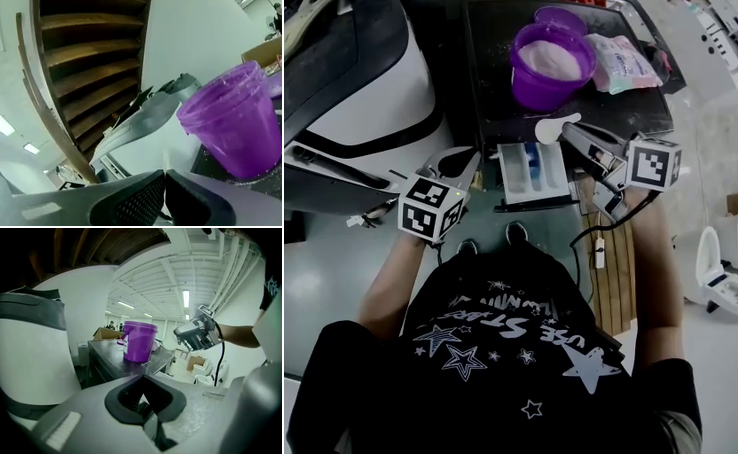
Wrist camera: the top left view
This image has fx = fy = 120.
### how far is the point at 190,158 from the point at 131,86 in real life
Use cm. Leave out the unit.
154.8

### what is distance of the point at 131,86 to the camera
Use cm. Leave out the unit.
184.8

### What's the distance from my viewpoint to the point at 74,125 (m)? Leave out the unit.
1.387

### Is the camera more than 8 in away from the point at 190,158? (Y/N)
Y

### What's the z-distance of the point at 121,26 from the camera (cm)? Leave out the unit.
117.0

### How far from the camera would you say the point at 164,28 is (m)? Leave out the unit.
1.304

